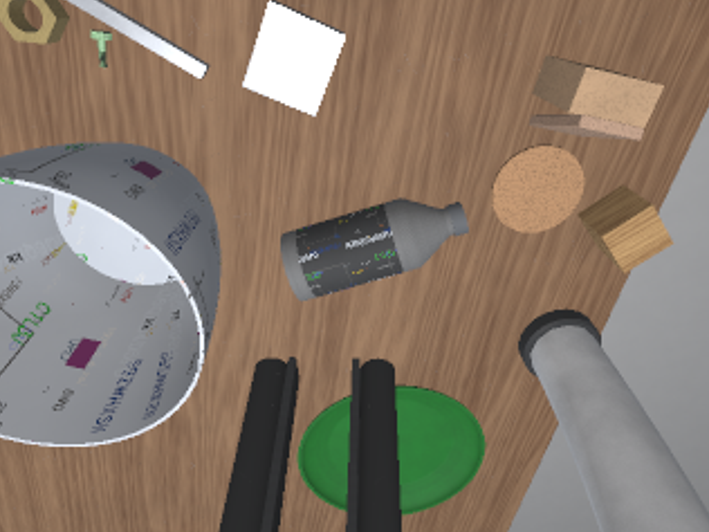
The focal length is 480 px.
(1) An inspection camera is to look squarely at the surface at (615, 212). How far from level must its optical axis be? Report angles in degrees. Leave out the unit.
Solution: 1
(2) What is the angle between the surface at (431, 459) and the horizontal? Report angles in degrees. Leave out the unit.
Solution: 1
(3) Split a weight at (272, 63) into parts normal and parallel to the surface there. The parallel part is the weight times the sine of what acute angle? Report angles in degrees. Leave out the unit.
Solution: 0
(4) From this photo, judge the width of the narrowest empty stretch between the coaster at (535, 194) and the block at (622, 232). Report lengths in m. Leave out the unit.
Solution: 0.009
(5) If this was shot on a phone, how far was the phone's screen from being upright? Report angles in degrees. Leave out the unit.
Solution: 59
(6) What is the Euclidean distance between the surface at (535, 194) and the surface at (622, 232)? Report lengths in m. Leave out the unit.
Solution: 0.085
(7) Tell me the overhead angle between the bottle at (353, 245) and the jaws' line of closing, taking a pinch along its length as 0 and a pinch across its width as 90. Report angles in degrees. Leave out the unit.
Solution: 17
